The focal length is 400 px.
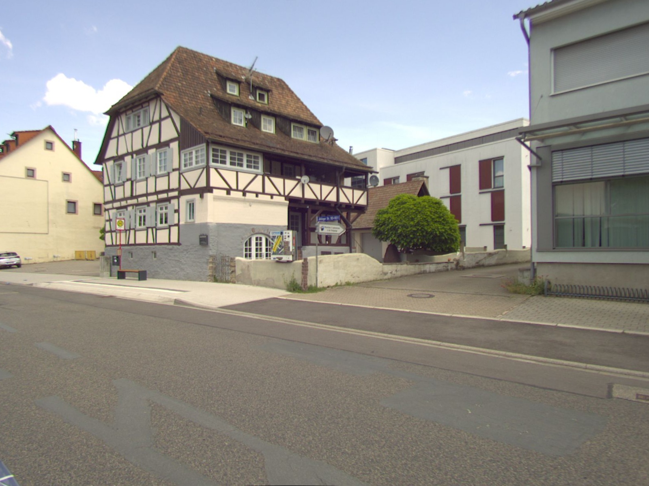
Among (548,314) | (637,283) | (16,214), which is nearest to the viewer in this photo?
(548,314)

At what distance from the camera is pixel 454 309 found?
993 cm

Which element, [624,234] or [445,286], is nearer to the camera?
[624,234]

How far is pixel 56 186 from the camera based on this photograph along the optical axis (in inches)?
1551

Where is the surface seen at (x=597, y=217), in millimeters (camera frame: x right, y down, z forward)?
(7479, -679, 11750)

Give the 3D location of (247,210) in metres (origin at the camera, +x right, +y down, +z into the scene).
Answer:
(-3.57, -1.47, 18.47)

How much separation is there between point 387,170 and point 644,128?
37162mm

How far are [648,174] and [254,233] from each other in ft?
45.7

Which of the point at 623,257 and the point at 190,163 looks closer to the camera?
the point at 623,257

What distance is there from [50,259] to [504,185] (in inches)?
1729

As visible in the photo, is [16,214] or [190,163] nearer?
[190,163]

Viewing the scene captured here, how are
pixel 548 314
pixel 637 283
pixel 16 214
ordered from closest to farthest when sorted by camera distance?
pixel 548 314 < pixel 637 283 < pixel 16 214

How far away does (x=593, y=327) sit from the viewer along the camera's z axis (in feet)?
25.5

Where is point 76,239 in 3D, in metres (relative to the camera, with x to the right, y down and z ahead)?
(-26.06, -0.40, 40.73)

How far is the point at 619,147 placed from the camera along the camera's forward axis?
11.1 meters

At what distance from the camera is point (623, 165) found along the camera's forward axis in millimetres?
11085

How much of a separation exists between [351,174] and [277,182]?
22.6 feet

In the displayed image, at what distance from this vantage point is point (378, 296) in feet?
40.2

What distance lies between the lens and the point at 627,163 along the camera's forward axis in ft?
35.9

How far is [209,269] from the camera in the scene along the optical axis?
1690cm

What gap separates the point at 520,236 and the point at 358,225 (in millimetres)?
14573

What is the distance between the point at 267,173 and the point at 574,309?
15756 mm

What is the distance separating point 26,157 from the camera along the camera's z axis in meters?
37.4
